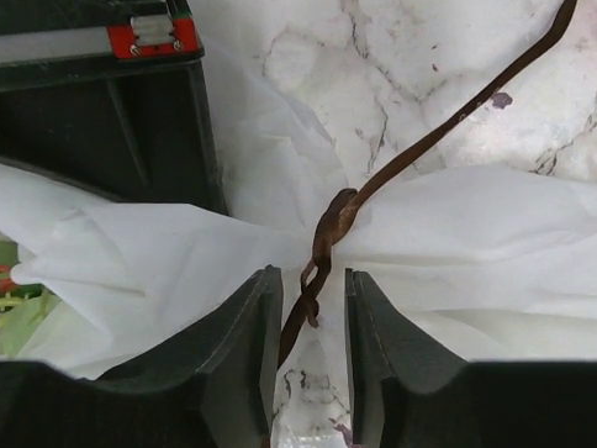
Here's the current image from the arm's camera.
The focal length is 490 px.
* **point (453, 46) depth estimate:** 7.8 in
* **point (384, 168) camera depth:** 7.8 in
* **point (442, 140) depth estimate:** 7.8 in
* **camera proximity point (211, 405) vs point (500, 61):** Point (211, 405)
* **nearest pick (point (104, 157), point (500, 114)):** Point (104, 157)
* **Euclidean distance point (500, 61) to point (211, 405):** 7.3 in
